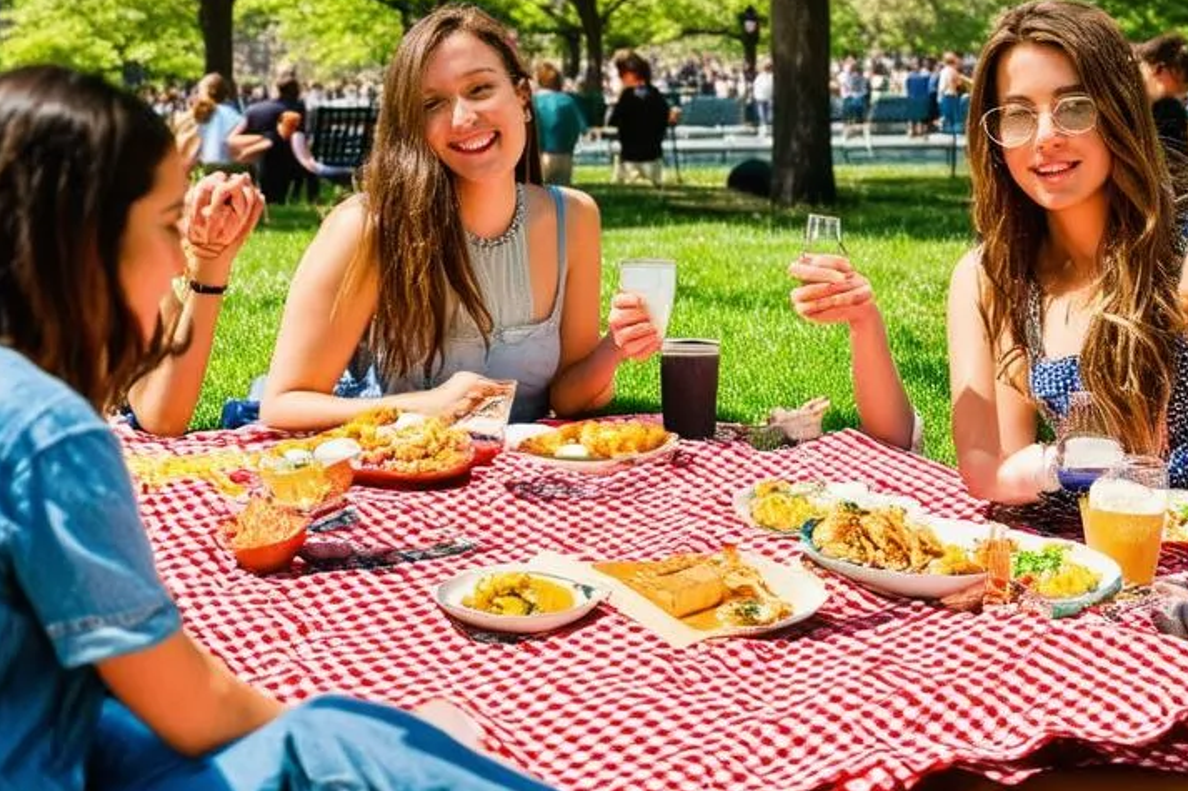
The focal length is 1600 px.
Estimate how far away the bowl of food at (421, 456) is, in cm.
388.3
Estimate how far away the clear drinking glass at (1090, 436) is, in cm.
319.1
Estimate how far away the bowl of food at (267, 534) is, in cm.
335.4
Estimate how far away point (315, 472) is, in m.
3.498
